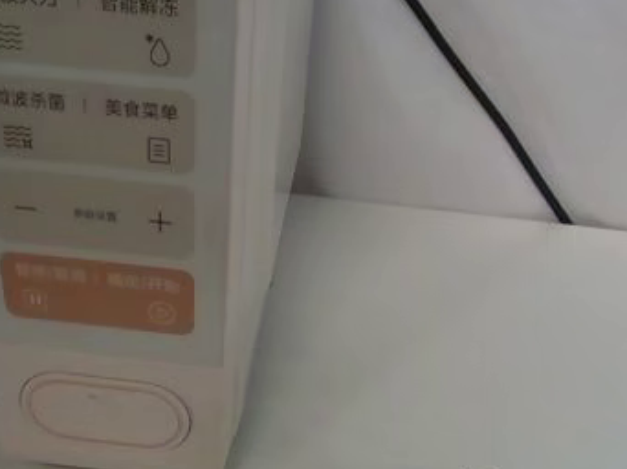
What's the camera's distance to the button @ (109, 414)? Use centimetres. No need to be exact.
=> Around 24 cm.
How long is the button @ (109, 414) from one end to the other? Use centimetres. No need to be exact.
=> Around 6 cm.
